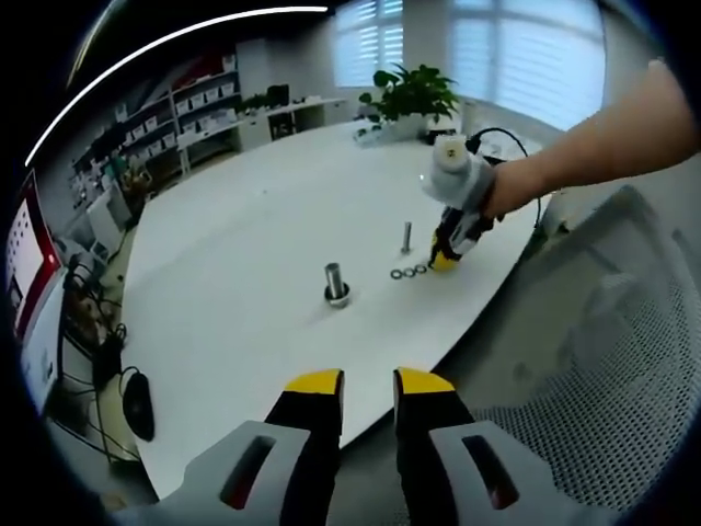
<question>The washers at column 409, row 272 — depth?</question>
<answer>36.1 cm</answer>
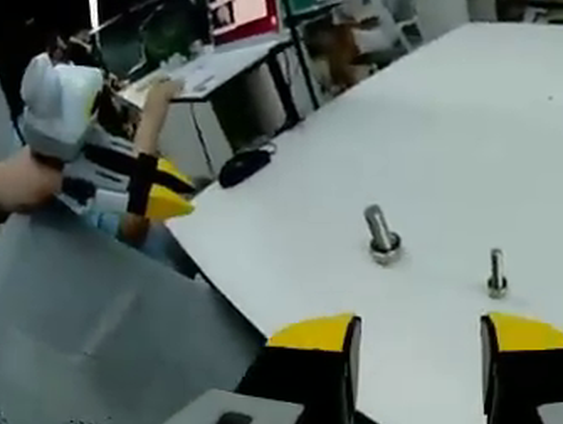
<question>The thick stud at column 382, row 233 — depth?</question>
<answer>35.7 cm</answer>
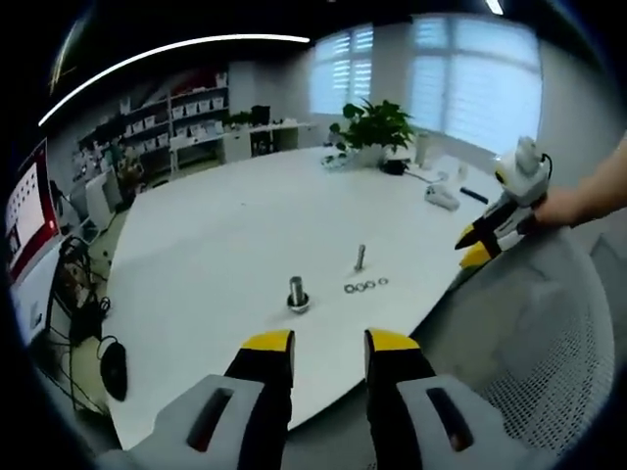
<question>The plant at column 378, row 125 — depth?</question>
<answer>83.1 cm</answer>
